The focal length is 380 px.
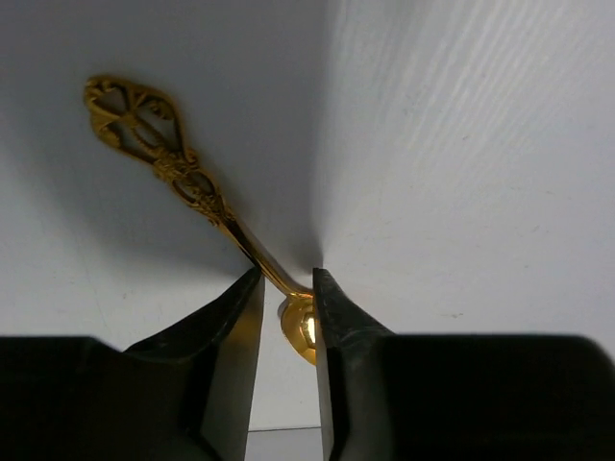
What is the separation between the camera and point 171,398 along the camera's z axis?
5.3cm

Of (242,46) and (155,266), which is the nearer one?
(242,46)

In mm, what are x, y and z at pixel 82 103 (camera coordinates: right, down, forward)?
(-50, -30, 86)

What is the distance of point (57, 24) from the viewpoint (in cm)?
7.3

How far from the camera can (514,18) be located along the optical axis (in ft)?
0.280

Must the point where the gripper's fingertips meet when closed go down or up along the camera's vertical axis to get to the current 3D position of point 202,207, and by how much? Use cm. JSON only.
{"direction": "up", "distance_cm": 2.5}

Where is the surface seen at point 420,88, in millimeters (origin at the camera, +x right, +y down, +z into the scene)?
(31, -37, 96)

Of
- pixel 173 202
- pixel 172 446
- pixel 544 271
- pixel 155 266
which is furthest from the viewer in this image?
pixel 544 271

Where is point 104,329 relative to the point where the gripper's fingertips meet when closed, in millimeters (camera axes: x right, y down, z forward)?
(-82, 26, 17)

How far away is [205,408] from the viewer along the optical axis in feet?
0.218

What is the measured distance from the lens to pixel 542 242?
0.164 meters

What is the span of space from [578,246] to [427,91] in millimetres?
127

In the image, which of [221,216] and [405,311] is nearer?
[221,216]

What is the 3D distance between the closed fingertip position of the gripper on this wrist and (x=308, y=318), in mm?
34

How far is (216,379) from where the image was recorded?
7.5 centimetres

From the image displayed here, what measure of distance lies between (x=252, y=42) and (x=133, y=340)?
0.150 m

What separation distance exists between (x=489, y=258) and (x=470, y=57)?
10.3 centimetres

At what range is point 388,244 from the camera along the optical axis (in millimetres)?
147

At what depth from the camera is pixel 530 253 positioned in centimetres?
16.9

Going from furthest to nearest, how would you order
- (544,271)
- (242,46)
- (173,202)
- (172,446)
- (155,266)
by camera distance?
1. (544,271)
2. (155,266)
3. (173,202)
4. (242,46)
5. (172,446)

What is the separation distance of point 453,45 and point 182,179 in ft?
0.253

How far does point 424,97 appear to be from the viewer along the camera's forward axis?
3.86 inches

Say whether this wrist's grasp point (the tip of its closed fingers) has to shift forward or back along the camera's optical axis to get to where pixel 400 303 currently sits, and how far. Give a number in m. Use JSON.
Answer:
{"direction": "forward", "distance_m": 0.038}

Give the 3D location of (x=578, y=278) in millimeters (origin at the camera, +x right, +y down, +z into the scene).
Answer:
(147, 23, 197)

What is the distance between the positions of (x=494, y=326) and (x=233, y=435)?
194 mm

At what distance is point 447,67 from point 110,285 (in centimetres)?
13.3
